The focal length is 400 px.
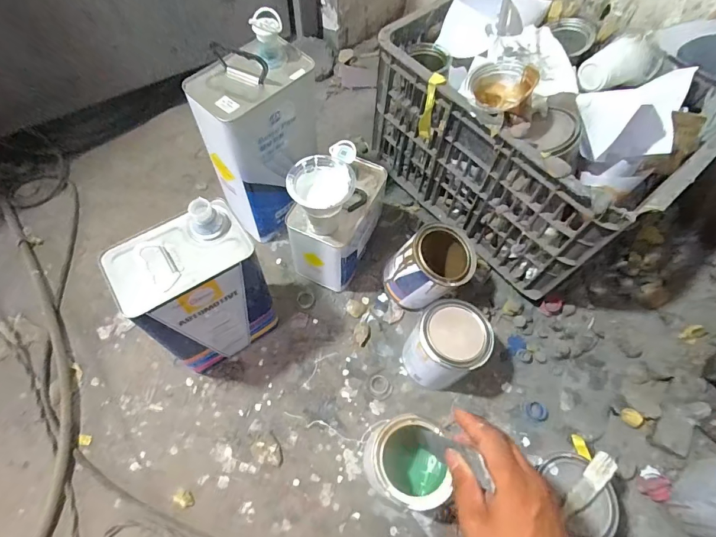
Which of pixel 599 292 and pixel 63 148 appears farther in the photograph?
pixel 63 148

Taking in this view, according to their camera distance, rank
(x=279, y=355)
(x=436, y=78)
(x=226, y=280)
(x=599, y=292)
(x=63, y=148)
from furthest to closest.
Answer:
(x=63, y=148)
(x=599, y=292)
(x=279, y=355)
(x=436, y=78)
(x=226, y=280)

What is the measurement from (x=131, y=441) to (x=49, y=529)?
0.462 feet

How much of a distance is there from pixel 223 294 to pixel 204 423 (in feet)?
0.832

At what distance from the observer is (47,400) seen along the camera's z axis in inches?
24.85

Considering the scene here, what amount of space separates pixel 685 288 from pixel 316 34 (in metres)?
0.988

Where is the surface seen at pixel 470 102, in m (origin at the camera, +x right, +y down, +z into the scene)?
(0.158, -0.235, 0.579)

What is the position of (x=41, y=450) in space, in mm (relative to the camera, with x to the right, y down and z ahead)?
(-480, 276, 592)

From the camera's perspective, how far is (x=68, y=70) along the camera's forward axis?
843 millimetres

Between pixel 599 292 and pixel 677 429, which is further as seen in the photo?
pixel 599 292

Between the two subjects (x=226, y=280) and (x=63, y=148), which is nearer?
(x=226, y=280)

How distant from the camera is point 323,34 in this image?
1028mm

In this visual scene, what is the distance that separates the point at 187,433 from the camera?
0.619 meters

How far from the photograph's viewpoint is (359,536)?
22.67 inches

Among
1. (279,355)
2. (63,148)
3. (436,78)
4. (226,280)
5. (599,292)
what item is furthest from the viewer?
(63,148)

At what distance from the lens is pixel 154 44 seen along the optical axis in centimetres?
84.3

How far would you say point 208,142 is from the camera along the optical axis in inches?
23.35

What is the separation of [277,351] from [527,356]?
431 millimetres

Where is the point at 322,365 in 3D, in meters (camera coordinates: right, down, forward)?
(-0.061, 0.163, 0.679)

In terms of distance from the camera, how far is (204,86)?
1.790 feet

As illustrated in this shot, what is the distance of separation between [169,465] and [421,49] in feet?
2.613

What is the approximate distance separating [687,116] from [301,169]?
1.820ft

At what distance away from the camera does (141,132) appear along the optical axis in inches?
38.26
